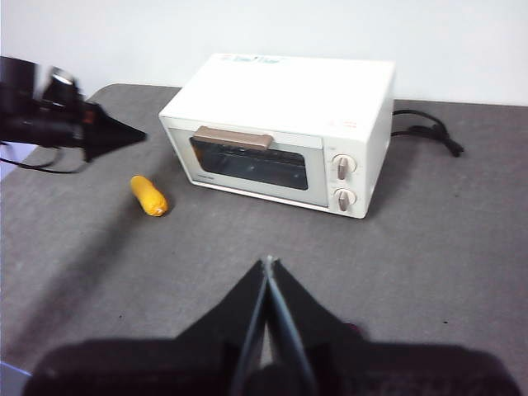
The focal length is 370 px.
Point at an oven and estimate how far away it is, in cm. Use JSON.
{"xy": [280, 124], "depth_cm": 56.2}
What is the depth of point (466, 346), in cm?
50.7
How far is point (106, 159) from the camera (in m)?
0.904
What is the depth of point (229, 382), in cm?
6.6
